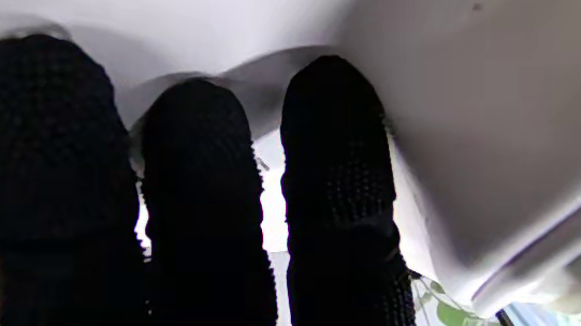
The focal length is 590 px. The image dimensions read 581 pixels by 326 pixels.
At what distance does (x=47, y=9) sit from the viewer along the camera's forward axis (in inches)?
3.42

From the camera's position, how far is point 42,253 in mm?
76

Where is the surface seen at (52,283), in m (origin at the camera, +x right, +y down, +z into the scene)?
(-0.033, 0.017, 0.076)

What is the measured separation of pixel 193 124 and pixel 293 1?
0.028 m

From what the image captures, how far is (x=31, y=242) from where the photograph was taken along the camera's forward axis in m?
0.076

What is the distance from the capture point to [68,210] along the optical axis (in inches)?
3.03

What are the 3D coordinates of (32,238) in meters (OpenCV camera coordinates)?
(-0.035, 0.010, 0.075)

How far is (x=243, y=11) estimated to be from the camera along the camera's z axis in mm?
103

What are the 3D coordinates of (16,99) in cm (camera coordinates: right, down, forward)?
(-3.9, -0.9, 7.8)

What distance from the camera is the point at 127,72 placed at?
0.332 ft

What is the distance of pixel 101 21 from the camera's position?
0.092 meters

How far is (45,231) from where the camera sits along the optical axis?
76 millimetres

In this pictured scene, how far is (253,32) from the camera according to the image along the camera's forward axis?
0.353 ft
